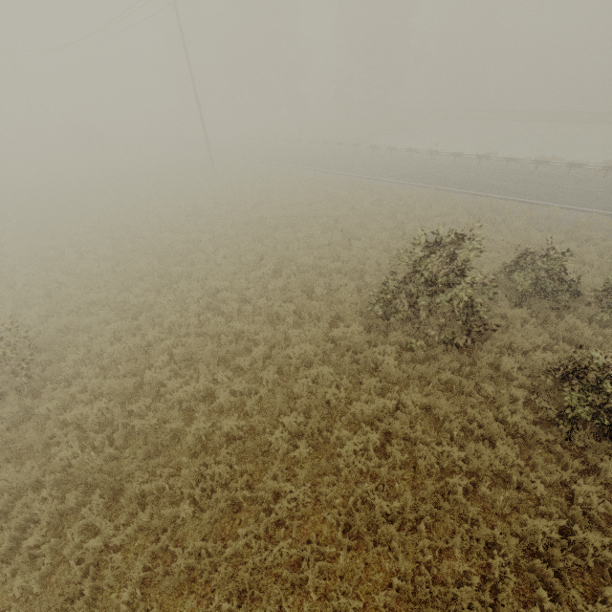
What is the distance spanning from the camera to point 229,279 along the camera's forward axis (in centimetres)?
1265

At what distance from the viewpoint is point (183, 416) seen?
25.6 feet

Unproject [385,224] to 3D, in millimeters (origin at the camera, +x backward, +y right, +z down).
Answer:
(-16328, 4261, -4363)

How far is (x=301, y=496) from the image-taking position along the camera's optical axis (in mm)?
5879

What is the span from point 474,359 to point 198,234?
1388 cm

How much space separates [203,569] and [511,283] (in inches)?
507

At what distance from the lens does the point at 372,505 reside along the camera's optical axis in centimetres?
610

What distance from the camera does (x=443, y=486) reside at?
6309 millimetres

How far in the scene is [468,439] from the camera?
7070 millimetres

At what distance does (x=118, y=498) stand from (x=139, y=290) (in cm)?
776

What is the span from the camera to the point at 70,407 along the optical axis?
8.26m

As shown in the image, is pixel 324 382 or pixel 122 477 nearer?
pixel 122 477

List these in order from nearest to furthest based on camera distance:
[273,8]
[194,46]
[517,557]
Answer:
1. [517,557]
2. [273,8]
3. [194,46]

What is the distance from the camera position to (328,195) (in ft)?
66.0

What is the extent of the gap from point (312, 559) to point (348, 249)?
12.1m

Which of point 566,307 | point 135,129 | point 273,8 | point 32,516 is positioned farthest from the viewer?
point 135,129

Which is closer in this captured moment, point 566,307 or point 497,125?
point 566,307

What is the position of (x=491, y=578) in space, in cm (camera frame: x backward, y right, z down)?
(-493, 300, 439)

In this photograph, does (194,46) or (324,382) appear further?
(194,46)
